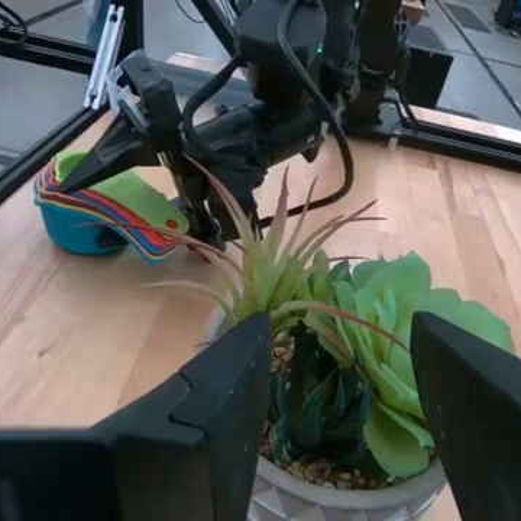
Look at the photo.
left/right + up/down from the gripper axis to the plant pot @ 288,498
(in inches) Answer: left 0.6, then down 3.3
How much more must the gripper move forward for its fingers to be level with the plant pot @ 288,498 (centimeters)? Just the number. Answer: 3.3
